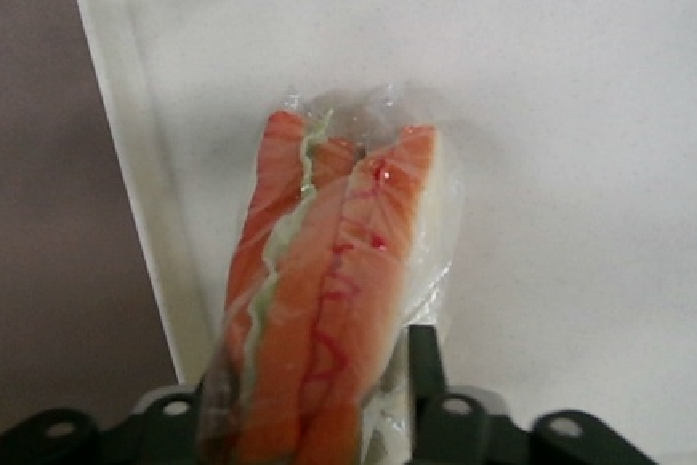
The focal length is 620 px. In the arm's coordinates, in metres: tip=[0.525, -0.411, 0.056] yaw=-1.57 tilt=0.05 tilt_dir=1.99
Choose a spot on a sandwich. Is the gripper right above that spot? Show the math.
Sandwich: pixel (332, 278)
Spot straight below the gripper: (336, 356)
Gap right in the image ≈ 0.001 m
Gap up in the image ≈ 0.027 m
Image right, in the arm's axes = (cos(yaw), sin(yaw)) = (cos(-1.57), sin(-1.57)) = (0.001, -1.000)
Image up, in the arm's axes = (-sin(yaw), cos(yaw)) = (1.000, 0.001)
Move = gap right × image right + gap up × image up = 0.001 × (0.001, -1.000) + 0.027 × (1.000, 0.001) = (0.027, -0.001) m
Goal = tip + move = (0.525, -0.411) + (0.027, -0.001) = (0.552, -0.412) m
Distance to move = √(0.027² + (-0.001)²) = 0.027 m
Lined up (within 0.02 m)? 0.027 ≥ 0.02, so no
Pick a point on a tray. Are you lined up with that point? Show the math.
Tray: pixel (635, 85)
Spot straight below the gripper: (336, 356)
Gap right in the image ≈ 0.091 m
Gap up in the image ≈ 0.067 m
Image right, in the arm's axes = (cos(yaw), sin(yaw)) = (cos(-1.57), sin(-1.57)) = (0.001, -1.000)
Image up, in the arm's axes = (-sin(yaw), cos(yaw)) = (1.000, 0.001)
Move = gap right × image right + gap up × image up = 0.091 × (0.001, -1.000) + 0.067 × (1.000, 0.001) = (0.067, -0.091) m
Goal = tip + move = (0.525, -0.411) + (0.067, -0.091) = (0.592, -0.502) m
Distance to move = √(0.067² + (-0.091)²) = 0.113 m
Lined up (within 0.02 m)? 0.113 ≥ 0.02, so no
